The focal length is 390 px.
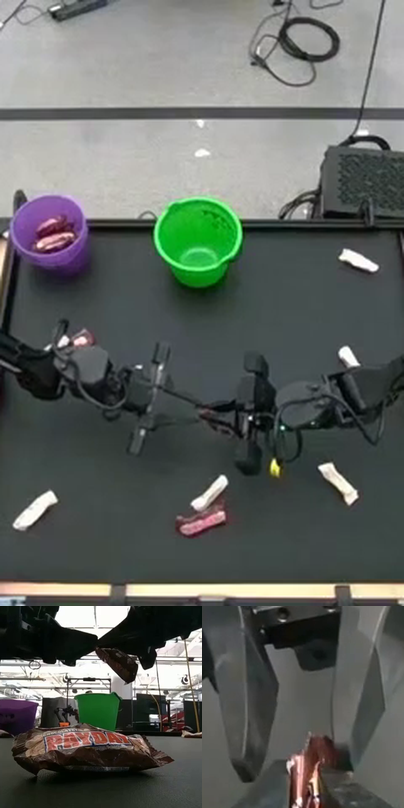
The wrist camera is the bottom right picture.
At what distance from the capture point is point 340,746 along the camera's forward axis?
4.10 inches

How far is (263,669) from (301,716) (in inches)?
8.83

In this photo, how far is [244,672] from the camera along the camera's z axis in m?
0.127

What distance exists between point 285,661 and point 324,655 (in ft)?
0.847

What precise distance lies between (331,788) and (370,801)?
0.010 metres

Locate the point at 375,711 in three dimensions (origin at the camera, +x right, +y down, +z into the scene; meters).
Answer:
(0.022, 0.001, 0.122)

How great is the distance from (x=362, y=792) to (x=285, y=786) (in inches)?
0.65

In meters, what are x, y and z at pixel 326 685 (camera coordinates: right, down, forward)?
(0.023, -0.022, 0.405)

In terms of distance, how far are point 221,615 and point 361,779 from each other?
0.205 metres

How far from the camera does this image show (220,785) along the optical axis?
0.314 meters

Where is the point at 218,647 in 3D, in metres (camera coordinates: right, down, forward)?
(-0.030, -0.021, 0.136)

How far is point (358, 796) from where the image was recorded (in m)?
0.083

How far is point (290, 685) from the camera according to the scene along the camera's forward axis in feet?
1.343

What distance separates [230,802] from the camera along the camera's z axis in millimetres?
301

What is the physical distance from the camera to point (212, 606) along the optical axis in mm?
143

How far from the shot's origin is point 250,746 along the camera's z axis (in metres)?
0.116

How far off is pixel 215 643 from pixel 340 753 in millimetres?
63

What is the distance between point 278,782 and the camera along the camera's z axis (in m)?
0.088
